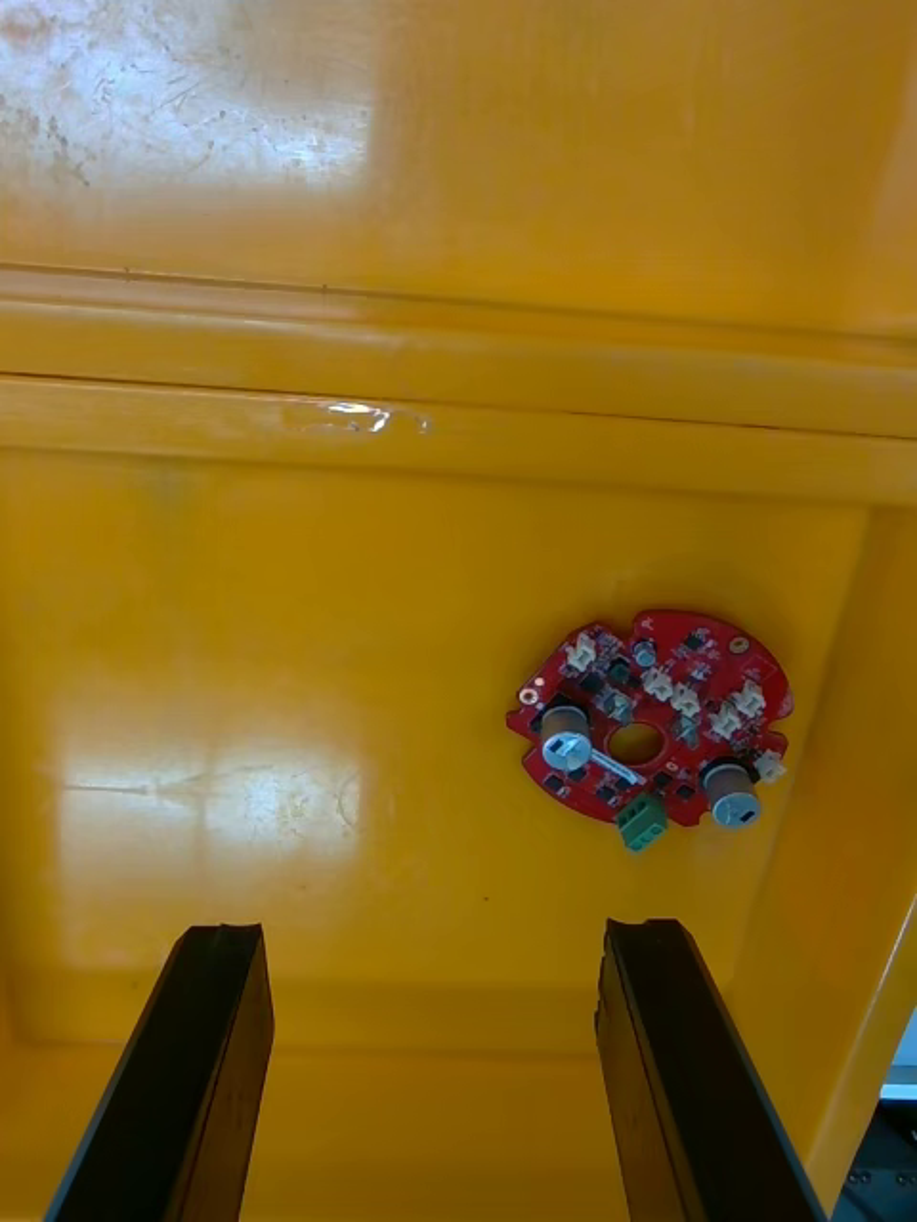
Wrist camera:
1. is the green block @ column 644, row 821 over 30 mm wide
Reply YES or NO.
NO
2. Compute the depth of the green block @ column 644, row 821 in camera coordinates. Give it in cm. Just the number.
26.1
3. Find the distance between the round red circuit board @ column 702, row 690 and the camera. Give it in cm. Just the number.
24.4
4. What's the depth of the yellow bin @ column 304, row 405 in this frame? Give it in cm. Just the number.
15.7
